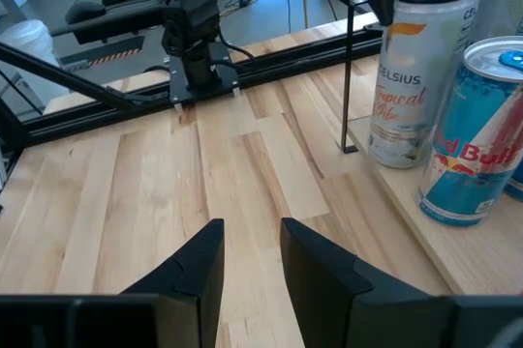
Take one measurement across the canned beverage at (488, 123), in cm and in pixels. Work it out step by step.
Actual size ≈ 13.7 cm
Endpoints: (452, 224), (521, 36)
Size in pixels = √((521 - 452)² + (224 - 36)²) = 200 px
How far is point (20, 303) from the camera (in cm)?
3.5
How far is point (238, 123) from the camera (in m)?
0.500
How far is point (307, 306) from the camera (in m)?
0.080
